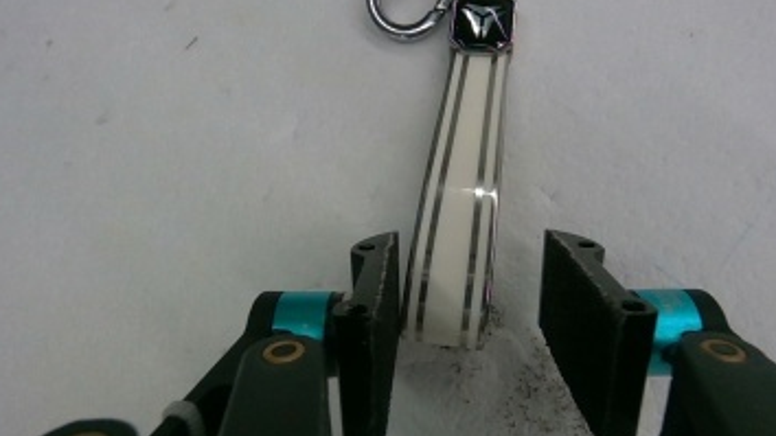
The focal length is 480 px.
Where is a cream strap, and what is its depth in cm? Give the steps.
Position in the image: (457, 242)
Edge pixels: (429, 165), (501, 171)
Span in pixels = √((501 - 429)² + (171 - 165)²) = 72 px
Real span ≈ 1.6 cm
Depth = focal length · real span / span in pixels = 480 · 1.6 / 72 = 10.7 cm
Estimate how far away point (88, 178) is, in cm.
13.0
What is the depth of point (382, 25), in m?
0.128
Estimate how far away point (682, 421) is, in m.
0.065
